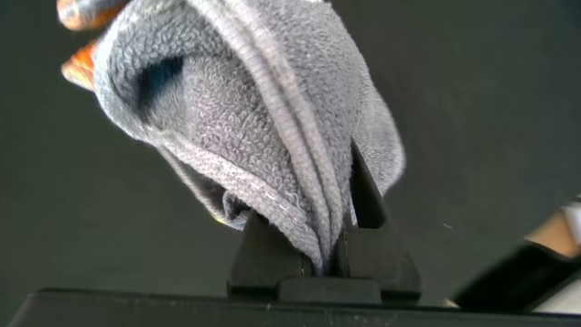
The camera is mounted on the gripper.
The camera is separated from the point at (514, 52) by 32.4cm.
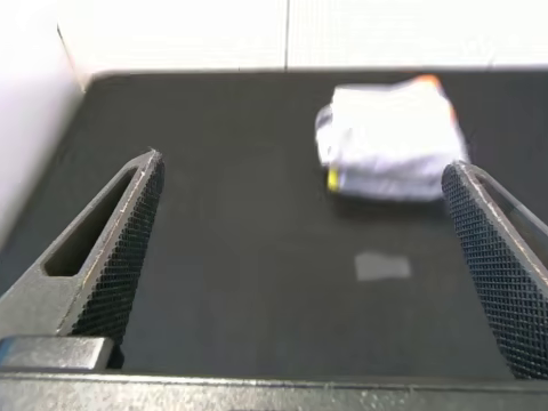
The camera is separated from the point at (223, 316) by 37.2cm.
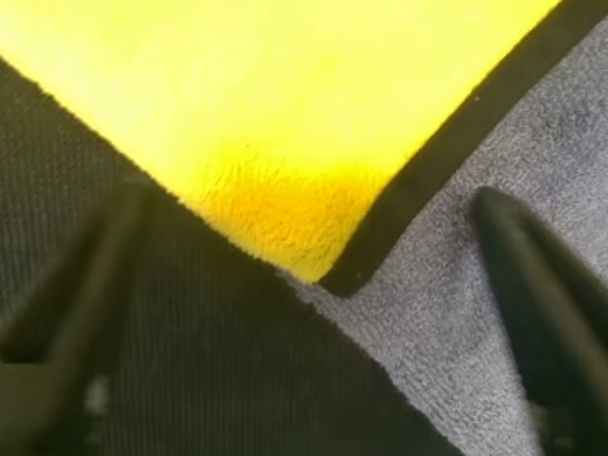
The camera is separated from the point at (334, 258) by 12.6cm.
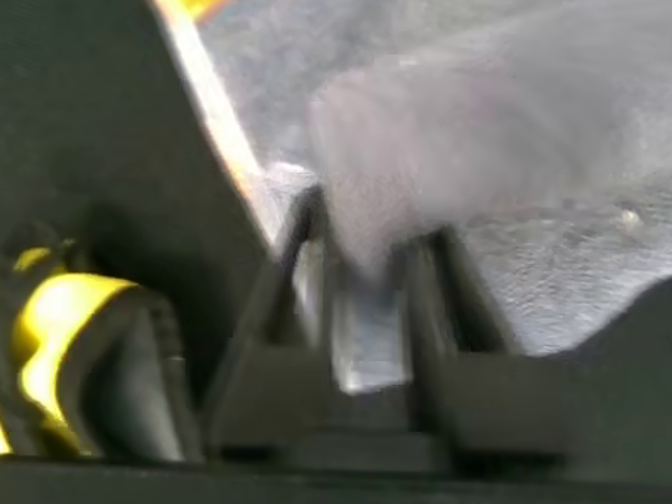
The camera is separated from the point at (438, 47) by 17.0cm.
